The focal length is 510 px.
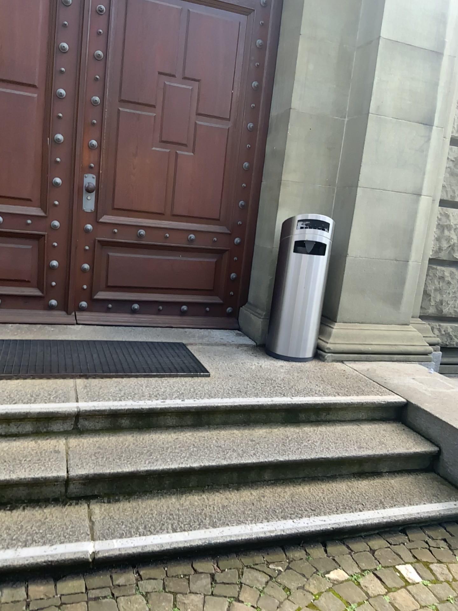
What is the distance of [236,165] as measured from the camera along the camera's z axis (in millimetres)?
4156

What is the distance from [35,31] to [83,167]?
94 cm

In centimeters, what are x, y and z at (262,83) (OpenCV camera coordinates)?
(27, -172, 407)

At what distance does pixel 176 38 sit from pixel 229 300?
2092 mm

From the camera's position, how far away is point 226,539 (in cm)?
212

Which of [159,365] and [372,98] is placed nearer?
[159,365]

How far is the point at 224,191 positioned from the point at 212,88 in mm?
792

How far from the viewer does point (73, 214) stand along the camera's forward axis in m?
3.78

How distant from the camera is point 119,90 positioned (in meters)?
3.77

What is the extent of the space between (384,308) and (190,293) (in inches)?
61.9

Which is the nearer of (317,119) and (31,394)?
(31,394)

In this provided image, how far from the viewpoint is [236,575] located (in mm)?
2021

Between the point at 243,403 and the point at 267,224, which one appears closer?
the point at 243,403

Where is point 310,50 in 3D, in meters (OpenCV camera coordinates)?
(0.61, -1.84, 3.76)

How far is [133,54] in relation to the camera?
12.3 feet

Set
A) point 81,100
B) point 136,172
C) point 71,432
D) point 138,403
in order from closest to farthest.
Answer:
point 71,432, point 138,403, point 81,100, point 136,172

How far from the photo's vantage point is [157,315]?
4145 mm

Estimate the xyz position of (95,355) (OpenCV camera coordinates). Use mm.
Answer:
(-824, 353, 3164)

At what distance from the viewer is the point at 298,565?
2.12 m

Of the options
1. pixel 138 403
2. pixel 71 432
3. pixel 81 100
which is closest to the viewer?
pixel 71 432

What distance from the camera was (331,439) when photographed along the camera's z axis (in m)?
2.79

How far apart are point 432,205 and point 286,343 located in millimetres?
1645

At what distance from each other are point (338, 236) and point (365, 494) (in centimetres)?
195
